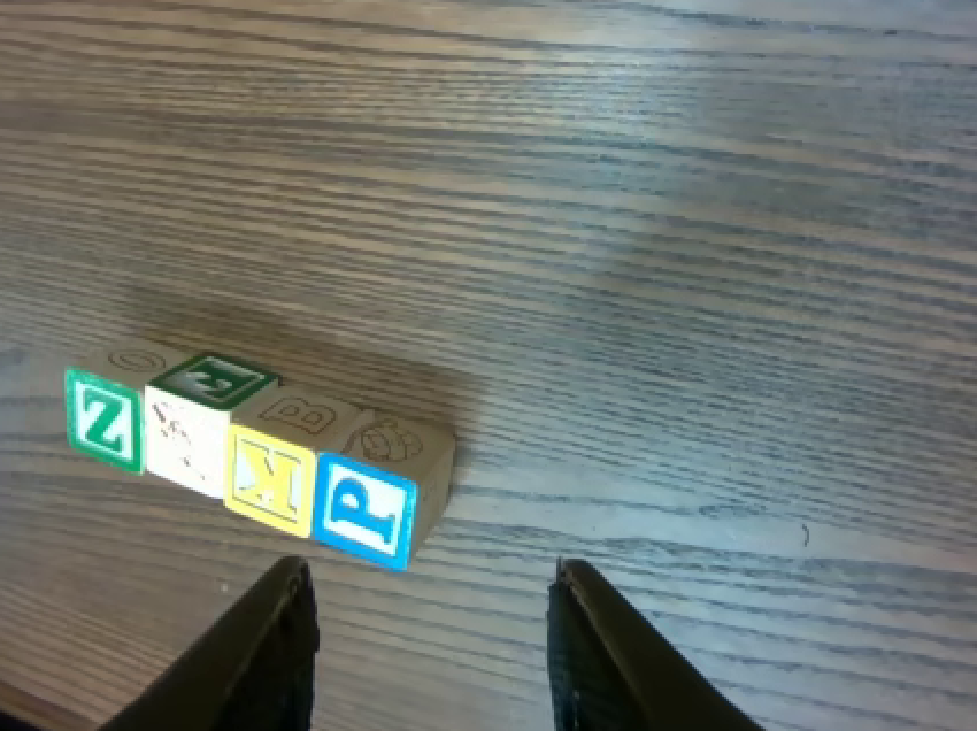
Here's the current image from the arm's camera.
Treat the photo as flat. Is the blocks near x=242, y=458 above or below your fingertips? above
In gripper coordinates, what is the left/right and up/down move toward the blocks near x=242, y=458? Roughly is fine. left by 5 cm and down by 5 cm
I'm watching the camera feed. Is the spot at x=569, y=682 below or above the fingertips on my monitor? below
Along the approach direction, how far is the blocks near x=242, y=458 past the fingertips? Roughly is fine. 11 cm
